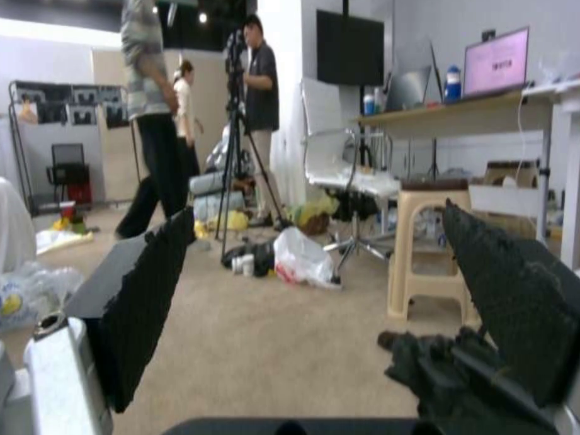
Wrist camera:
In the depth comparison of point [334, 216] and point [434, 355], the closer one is point [434, 355].
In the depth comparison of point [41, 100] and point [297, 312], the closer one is point [297, 312].
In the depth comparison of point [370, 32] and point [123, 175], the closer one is point [370, 32].
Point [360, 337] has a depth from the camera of 1.3 m.
